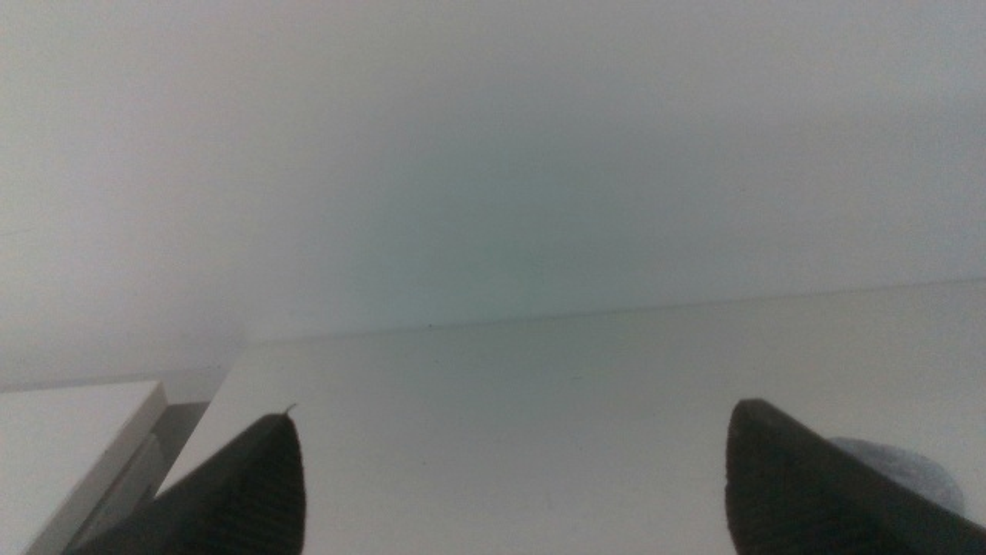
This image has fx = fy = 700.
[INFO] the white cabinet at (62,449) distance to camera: 51.6 cm
